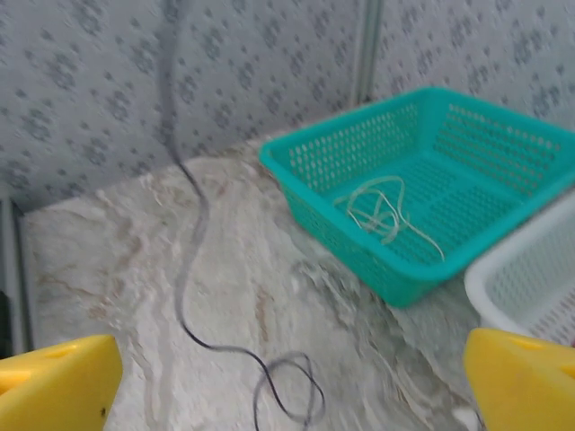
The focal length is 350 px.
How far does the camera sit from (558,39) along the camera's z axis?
49.2 centimetres

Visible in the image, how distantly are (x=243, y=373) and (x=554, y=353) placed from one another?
29.0 centimetres

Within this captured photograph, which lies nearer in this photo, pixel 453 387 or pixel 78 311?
pixel 453 387

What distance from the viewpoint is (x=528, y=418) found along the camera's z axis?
7.1 centimetres

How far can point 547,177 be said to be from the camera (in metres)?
0.460

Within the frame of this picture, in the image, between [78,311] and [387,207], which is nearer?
[78,311]

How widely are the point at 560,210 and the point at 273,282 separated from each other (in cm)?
29.4

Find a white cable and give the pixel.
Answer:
(386, 211)

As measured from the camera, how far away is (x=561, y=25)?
48.5cm

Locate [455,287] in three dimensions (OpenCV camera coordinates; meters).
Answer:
(0.186, 0.080, 0.389)

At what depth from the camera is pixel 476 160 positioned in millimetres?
537

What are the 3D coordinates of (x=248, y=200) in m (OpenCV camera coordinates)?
(-0.059, -0.022, 0.516)

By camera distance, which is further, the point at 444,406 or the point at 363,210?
the point at 363,210

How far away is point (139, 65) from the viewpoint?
0.541 m

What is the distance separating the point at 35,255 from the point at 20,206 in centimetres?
17.0

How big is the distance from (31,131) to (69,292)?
270 millimetres

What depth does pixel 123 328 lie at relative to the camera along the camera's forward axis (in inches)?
14.15

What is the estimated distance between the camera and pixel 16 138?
0.502 m
